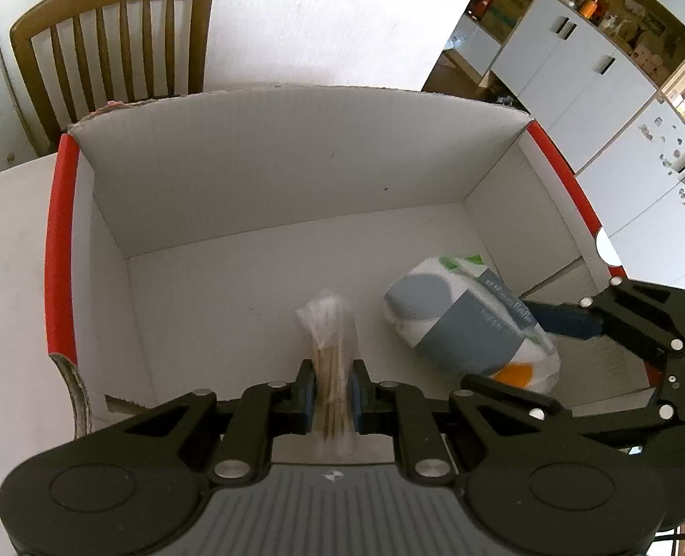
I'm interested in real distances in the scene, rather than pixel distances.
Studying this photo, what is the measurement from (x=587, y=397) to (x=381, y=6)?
99.5 cm

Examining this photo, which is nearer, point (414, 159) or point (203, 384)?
point (203, 384)

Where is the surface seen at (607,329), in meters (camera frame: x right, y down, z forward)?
(0.146, 0.027, 0.144)

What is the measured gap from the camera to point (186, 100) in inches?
4.54

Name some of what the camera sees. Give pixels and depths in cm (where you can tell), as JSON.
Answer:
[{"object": "box", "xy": [268, 165], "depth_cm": 17.1}, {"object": "tabletop", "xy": [12, 257]}]

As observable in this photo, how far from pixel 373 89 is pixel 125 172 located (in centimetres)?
12.5

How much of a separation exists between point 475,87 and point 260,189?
8.493 feet

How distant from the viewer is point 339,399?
0.130m

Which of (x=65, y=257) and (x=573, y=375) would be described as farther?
(x=573, y=375)

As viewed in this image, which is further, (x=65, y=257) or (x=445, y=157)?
(x=445, y=157)

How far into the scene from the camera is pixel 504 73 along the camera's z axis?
6.201 ft

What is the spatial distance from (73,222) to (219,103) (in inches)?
2.99

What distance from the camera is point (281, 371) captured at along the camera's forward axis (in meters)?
0.190

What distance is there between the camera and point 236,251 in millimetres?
213

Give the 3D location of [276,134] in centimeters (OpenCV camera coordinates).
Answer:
(-3.2, -7.0, 15.3)

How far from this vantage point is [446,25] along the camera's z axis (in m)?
0.825

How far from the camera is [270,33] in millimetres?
720

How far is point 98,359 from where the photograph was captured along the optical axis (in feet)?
0.309
